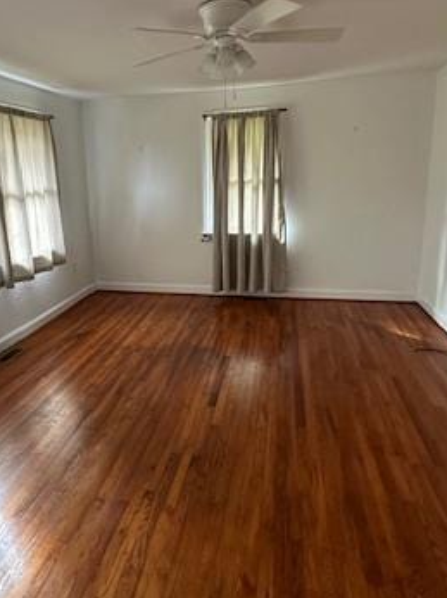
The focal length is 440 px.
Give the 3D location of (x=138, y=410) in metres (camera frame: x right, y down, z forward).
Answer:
(-0.57, 0.70, 2.84)

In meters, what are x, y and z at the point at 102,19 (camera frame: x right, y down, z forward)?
(-0.68, -1.56, 2.31)

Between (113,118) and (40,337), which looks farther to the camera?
(113,118)

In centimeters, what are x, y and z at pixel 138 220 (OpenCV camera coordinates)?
(-107, -98, 528)

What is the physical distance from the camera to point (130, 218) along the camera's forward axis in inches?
208

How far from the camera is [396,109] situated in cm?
463

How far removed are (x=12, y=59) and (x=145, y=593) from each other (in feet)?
11.0

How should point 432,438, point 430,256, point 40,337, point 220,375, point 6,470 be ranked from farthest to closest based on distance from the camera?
1. point 430,256
2. point 40,337
3. point 220,375
4. point 432,438
5. point 6,470

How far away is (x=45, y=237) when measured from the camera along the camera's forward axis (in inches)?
163

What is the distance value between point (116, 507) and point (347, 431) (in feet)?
4.55

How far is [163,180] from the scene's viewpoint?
512cm

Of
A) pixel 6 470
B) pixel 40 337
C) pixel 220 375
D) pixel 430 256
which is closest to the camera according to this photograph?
pixel 6 470

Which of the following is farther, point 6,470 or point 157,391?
point 157,391

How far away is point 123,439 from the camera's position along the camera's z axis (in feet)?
8.32

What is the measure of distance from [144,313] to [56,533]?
9.80ft

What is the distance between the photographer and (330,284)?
17.1 feet

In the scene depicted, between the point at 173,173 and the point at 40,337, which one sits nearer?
the point at 40,337

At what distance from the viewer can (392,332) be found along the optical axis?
427 cm

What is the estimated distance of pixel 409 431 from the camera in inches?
108

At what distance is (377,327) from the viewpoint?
4.39 metres

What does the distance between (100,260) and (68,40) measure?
3.15m

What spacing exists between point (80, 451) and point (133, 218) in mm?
3425

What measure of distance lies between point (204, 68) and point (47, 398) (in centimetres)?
235
